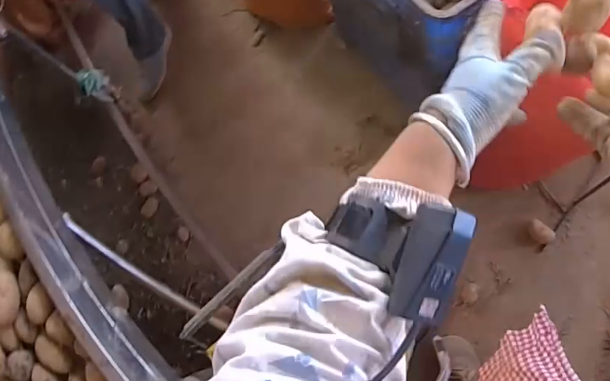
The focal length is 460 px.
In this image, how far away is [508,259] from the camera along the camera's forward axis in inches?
44.09

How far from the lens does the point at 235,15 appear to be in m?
1.509

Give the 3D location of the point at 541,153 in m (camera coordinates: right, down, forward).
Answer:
(0.623, -0.099, 1.088)

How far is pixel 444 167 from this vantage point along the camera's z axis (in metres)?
0.285

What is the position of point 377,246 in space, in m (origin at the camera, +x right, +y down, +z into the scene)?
(0.044, 0.034, 0.274)

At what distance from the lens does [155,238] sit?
1.420 metres

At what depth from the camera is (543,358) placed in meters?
0.580

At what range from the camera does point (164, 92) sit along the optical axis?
1531mm

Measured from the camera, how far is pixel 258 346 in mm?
253

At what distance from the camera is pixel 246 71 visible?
144.4cm

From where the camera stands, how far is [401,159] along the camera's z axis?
29.4 cm
